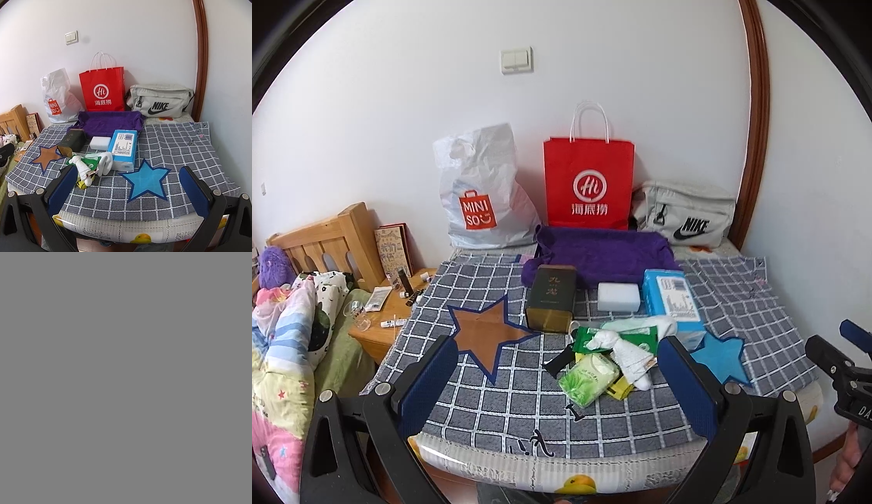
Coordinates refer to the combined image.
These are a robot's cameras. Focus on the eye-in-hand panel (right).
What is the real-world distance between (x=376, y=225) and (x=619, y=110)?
0.99 m

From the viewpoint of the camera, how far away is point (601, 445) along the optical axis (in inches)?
9.77

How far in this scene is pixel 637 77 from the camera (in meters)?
0.49

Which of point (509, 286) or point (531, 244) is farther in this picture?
point (531, 244)

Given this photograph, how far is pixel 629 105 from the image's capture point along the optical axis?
1.793 feet

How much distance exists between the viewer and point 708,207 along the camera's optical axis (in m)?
0.59

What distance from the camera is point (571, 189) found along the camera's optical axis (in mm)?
590

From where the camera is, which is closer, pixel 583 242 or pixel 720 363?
pixel 720 363

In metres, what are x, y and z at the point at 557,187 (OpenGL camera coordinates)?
(-0.002, 0.212, -0.590)

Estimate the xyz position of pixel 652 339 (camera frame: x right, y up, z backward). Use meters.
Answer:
(0.140, -0.103, -0.323)

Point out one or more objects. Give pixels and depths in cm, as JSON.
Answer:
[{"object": "dark tin box", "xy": [552, 299], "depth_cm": 39.5}, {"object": "purple towel", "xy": [601, 253], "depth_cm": 60.9}, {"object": "white plastic bag", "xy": [481, 194], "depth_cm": 50.5}, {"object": "blue star", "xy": [722, 356], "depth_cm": 33.7}, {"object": "grey waist bag", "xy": [685, 213], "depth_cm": 59.3}, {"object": "checked cloth", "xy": [504, 407], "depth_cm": 29.8}]

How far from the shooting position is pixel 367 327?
23.63 inches

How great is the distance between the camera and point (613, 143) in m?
0.52

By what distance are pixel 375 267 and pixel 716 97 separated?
138.9cm

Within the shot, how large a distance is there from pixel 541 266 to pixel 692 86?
28.01 inches

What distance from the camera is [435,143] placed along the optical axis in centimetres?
49.2

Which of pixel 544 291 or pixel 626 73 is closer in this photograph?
pixel 544 291

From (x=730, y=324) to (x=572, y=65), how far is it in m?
0.75
